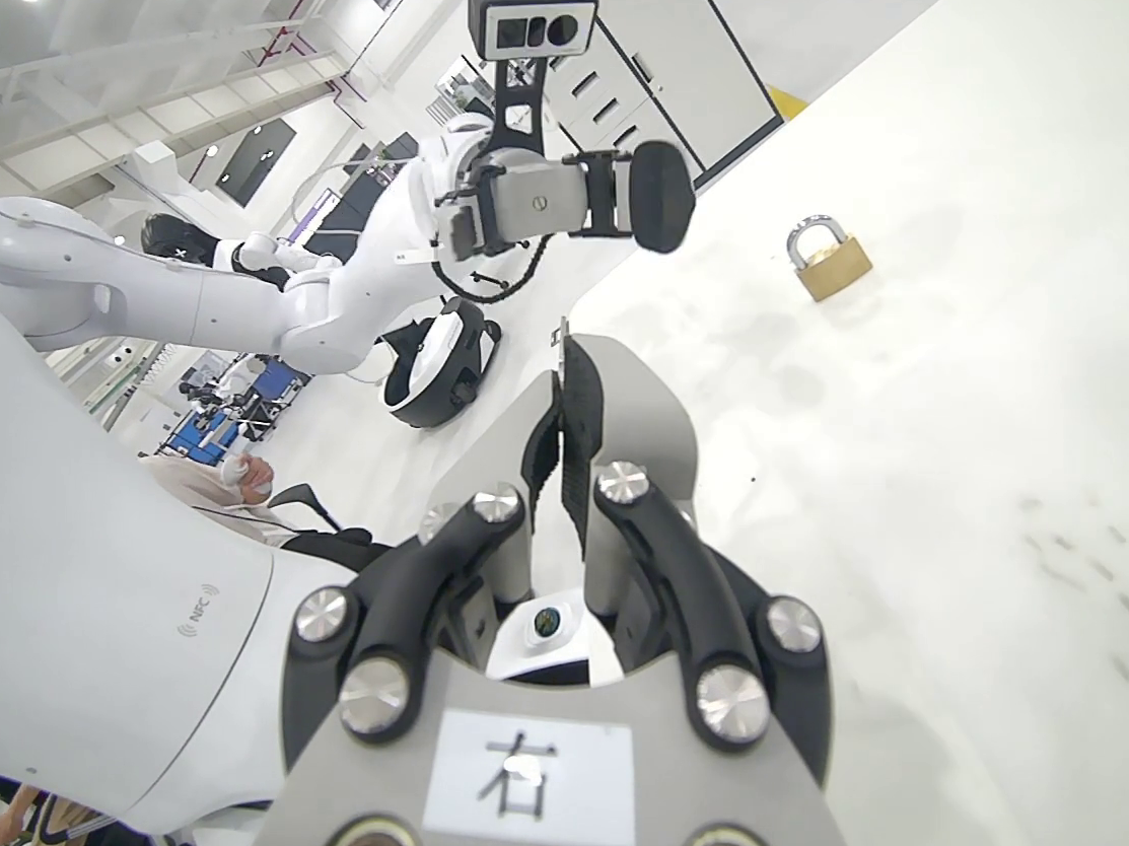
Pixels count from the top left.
### After the wrist spins the camera 180 degrees about its viewing axis, where does the brass padlock appear, left or right?
Left

### Left or right: which direction should I push the brass padlock to widen its gap from the photo's centre line?
Right

